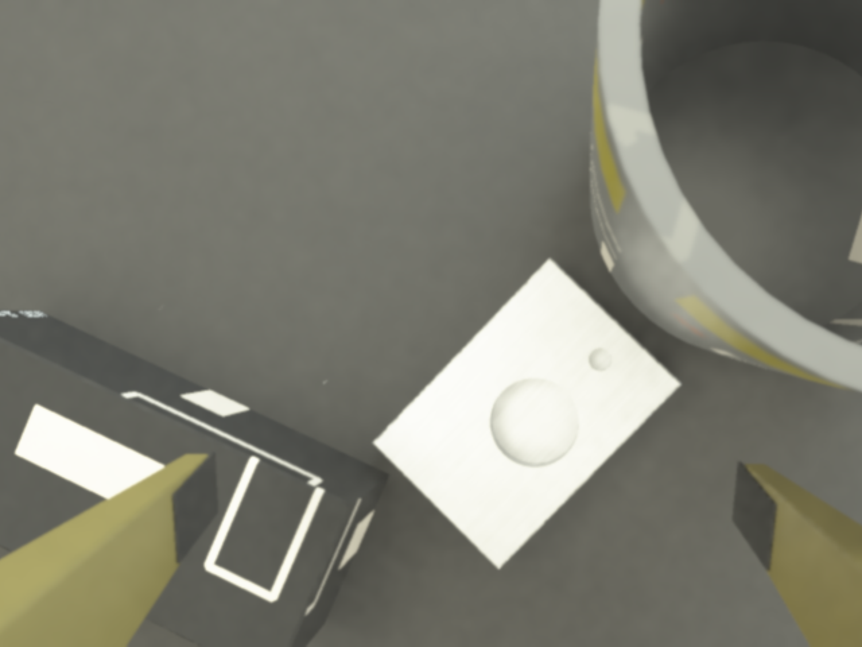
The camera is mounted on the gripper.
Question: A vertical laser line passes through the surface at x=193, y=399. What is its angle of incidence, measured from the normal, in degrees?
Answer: 90

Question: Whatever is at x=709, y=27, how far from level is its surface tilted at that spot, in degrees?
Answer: 89

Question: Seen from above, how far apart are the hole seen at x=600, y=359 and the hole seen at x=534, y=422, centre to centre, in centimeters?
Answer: 2

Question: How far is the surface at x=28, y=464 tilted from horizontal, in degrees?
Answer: 0

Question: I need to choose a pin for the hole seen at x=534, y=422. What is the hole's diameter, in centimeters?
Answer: 2

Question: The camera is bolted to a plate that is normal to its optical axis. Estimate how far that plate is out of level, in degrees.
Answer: 11

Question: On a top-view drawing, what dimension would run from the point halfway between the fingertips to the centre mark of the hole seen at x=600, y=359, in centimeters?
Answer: 4

